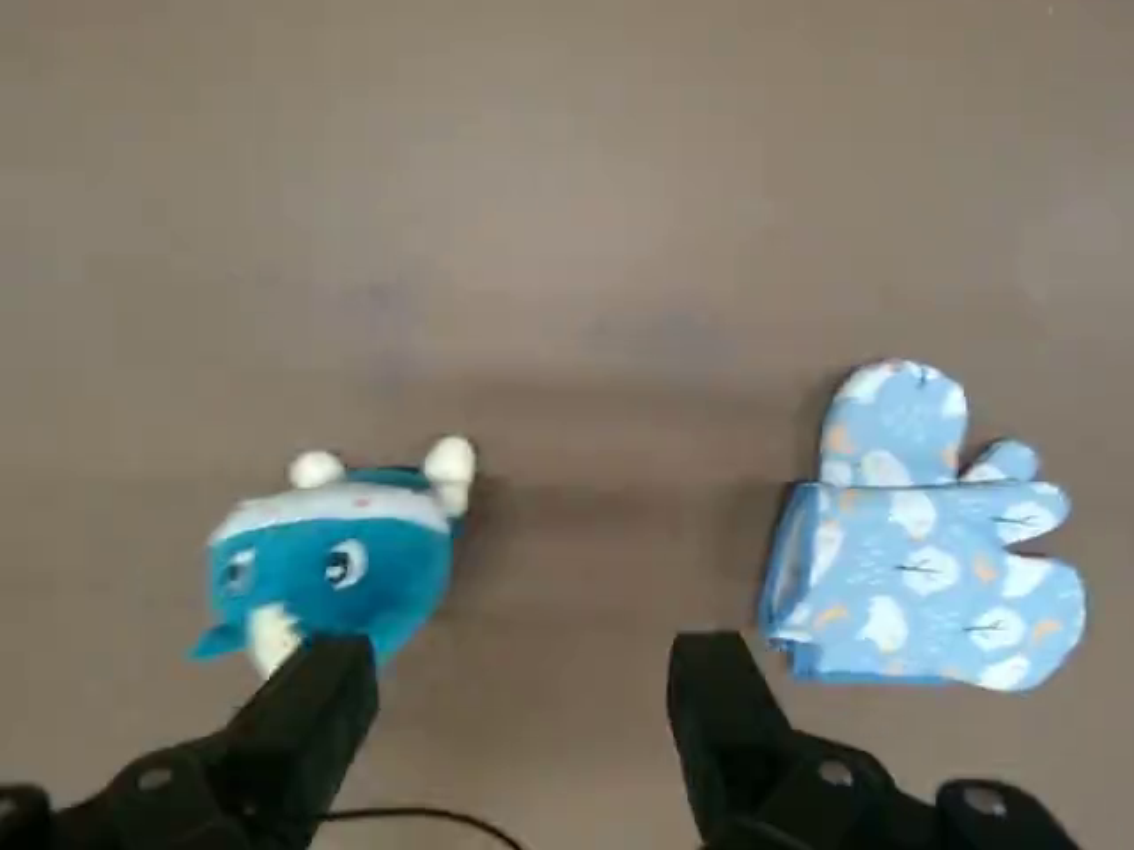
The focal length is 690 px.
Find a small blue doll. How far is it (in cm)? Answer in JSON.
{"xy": [344, 553], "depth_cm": 36.6}
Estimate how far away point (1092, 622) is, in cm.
57.0
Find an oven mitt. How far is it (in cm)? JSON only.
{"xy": [895, 583], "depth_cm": 51.9}
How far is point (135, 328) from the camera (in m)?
0.505
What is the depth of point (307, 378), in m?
0.515
